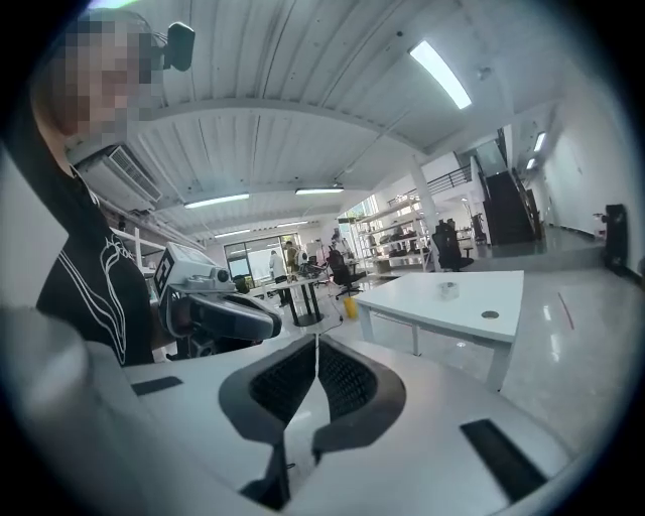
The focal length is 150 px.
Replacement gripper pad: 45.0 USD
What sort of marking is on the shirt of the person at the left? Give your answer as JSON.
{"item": "shirt", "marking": "thin, curving white lines"}
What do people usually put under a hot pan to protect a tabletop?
A trivet or heat mat
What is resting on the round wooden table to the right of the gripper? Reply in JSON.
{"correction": "The table is not round or wooden-looking; it has a white top with straight edges", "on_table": "a small clear or pale object"}
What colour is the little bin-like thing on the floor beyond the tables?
Yellow
i need the depth for the spot at pixel [361, 266]
Use m. Round it.
approximately 5.1 m
In terms of depth, which comes first from the camera: the spot at pixel [302, 321] or the spot at [447, 288]?
the spot at [447, 288]
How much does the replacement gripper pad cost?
The replacement gripper pad costs 45.0 USD.
